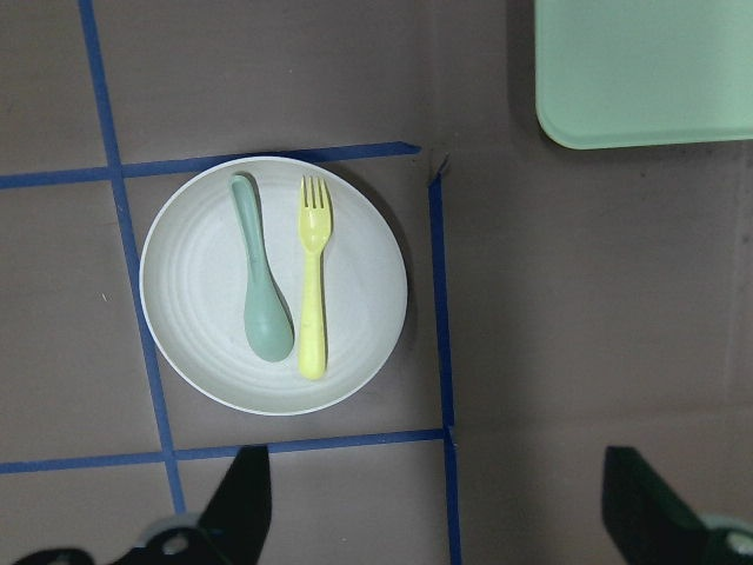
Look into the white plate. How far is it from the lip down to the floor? Approx. 0.02 m
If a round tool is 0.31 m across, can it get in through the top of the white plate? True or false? False
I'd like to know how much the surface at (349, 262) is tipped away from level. Approx. 4°
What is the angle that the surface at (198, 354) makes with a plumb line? Approx. 72°
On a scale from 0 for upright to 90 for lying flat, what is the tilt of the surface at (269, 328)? Approx. 76°
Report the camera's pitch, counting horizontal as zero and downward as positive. Approx. 75°
